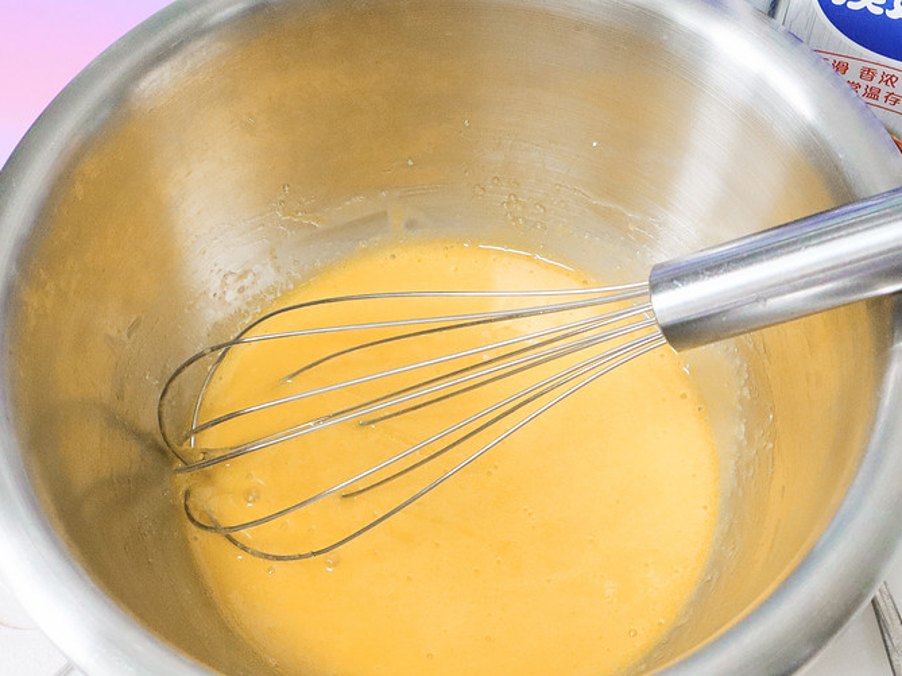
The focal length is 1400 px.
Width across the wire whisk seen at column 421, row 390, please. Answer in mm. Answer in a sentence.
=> Measured across, the wire whisk seen at column 421, row 390 comes to 48 millimetres.
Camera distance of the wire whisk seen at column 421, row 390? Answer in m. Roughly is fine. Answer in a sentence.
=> The distance between the lens and the wire whisk seen at column 421, row 390 is 0.34 metres.
